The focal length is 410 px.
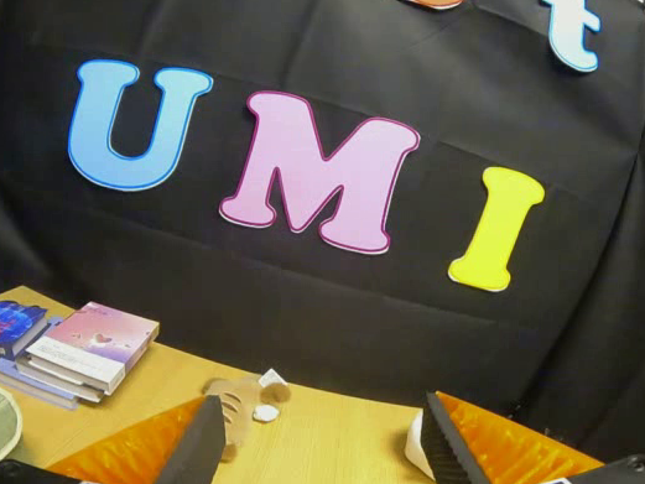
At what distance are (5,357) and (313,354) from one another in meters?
0.643

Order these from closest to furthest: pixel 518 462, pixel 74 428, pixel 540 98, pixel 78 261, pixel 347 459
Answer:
pixel 518 462 < pixel 74 428 < pixel 347 459 < pixel 540 98 < pixel 78 261

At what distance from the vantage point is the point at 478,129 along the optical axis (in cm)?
76.8

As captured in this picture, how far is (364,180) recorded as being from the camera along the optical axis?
798mm

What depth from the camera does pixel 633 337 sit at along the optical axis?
0.687m

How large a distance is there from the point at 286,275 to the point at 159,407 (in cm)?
40.1

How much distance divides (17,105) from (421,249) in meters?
1.096

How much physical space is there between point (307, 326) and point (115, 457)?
0.789 meters

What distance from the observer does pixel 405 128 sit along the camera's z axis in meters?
0.773

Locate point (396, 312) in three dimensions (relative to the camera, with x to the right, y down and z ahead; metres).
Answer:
(0.160, 0.175, 0.854)

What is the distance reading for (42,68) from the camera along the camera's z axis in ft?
2.508

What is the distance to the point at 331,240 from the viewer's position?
2.709 feet

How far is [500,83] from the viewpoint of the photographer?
74.4 centimetres

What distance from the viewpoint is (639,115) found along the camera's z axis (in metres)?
0.729

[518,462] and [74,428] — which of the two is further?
[74,428]

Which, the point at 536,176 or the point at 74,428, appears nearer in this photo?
the point at 74,428

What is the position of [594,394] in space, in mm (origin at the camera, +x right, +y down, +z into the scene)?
(624, 407, 720)

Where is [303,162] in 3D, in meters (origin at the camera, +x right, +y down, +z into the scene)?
(-0.037, -0.181, 0.794)

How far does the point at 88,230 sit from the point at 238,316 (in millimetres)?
429

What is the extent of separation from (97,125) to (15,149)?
0.295 meters

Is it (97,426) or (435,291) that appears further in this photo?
(435,291)

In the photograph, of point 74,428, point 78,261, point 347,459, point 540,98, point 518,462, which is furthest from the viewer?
point 78,261

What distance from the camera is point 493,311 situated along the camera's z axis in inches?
33.52
